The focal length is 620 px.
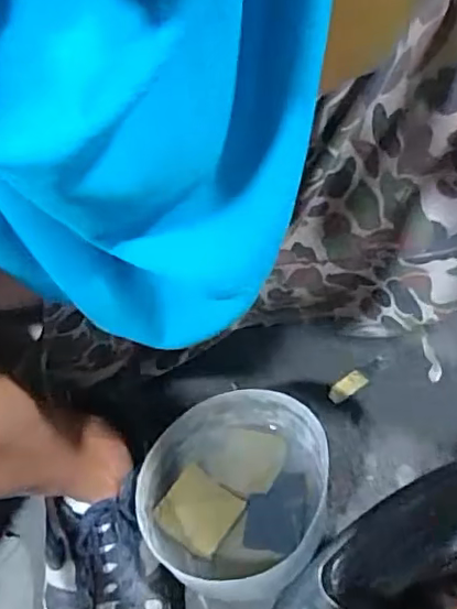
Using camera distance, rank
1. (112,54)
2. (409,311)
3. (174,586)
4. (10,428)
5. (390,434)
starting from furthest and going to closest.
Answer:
(390,434) → (174,586) → (409,311) → (10,428) → (112,54)

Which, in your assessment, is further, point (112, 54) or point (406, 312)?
point (406, 312)

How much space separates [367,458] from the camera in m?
0.633

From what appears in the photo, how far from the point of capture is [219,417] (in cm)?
58.5

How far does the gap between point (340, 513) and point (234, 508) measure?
0.112m

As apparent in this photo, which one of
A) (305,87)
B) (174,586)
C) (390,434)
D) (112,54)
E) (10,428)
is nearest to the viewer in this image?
(112,54)

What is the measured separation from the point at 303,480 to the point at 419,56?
1.216 ft

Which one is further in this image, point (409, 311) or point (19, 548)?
point (19, 548)

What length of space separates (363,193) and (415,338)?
33.3 centimetres

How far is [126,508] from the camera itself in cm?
52.3

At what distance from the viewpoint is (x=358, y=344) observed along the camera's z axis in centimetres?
71.0

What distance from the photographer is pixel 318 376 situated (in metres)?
0.696

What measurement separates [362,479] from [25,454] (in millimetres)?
354

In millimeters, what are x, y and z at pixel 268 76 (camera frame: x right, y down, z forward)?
(14, -79, 213)

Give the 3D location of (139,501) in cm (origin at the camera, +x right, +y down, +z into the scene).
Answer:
(-7.3, 16.1, 51.6)

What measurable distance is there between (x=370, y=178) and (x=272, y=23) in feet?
0.759

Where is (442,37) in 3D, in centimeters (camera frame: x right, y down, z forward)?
(12.8, -15.9, 36.6)

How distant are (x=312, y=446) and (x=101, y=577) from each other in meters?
0.209

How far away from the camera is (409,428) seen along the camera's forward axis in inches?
25.82

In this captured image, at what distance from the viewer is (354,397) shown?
67.6cm

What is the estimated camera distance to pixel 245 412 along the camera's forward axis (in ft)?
1.899

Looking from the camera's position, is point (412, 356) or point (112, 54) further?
point (412, 356)

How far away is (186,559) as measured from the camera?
21.49 inches
